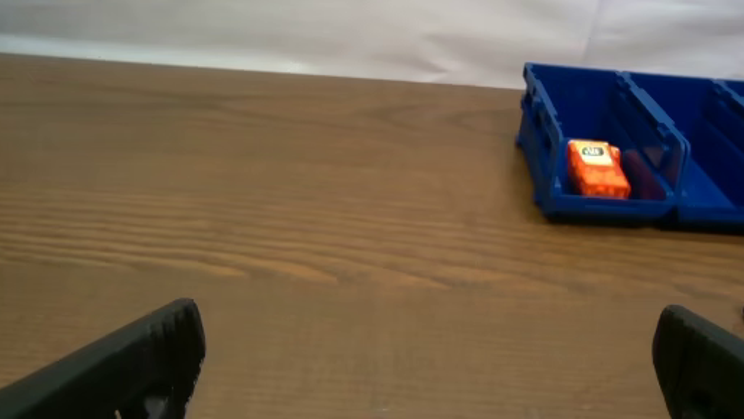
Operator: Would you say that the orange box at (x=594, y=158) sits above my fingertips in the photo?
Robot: yes
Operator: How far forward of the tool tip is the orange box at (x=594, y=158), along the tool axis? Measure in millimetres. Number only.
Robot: 287
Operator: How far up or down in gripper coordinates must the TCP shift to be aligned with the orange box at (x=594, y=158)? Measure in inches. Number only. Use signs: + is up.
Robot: -4
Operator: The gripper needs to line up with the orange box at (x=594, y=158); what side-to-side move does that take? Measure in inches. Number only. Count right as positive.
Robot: 5
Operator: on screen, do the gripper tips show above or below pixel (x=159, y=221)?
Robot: below
